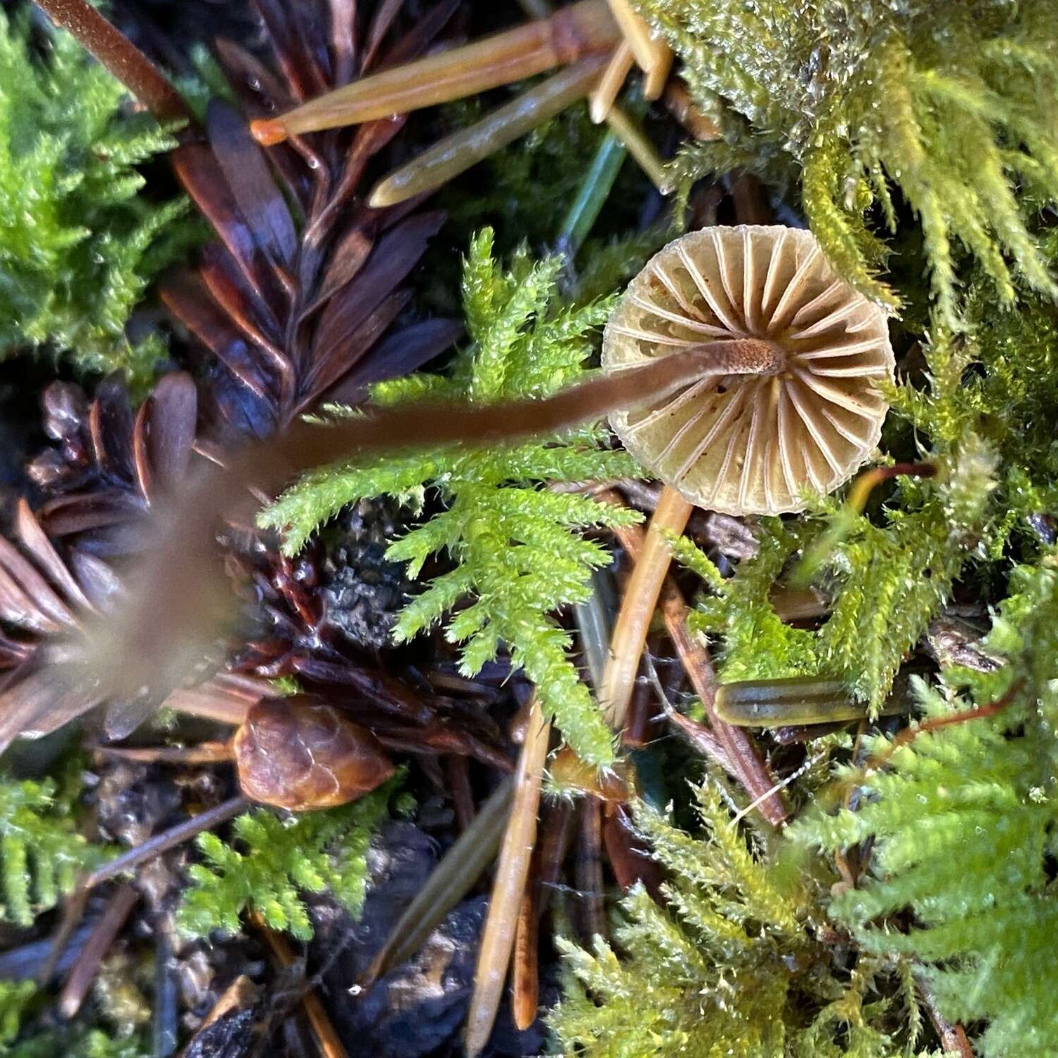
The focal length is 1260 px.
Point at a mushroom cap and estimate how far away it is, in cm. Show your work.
Position in the image: (754, 411)
Opposite edges: (702, 230), (803, 506)
Apparent size = sqrt((803 - 702)^2 + (506 - 230)^2) = 294 px
Physical size ≈ 1.3 cm
Depth = focal length * physical size / apparent size = 1260 * 1.3 / 294 = 5.6 cm
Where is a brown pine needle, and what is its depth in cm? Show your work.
Position in the image: (455, 74)
Opposite edges: (253, 134), (613, 22)
Apparent size = sqrt((613 - 253)^2 + (134 - 22)^2) = 377 px
Physical size ≈ 1.7 cm
Depth = focal length * physical size / apparent size = 1260 * 1.7 / 377 = 5.7 cm
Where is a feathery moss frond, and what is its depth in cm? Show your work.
Position in the image: (495, 492)
Opposite edges: (486, 229), (581, 755)
Apparent size = sqrt((581 - 486)^2 + (755 - 229)^2) = 535 px
Physical size ≈ 2.3 cm
Depth = focal length * physical size / apparent size = 1260 * 2.3 / 535 = 5.4 cm
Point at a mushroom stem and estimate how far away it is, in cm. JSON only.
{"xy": [197, 512], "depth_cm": 3.9}
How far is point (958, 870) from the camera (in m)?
0.046
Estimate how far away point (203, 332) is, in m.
0.057
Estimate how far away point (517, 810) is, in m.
0.057
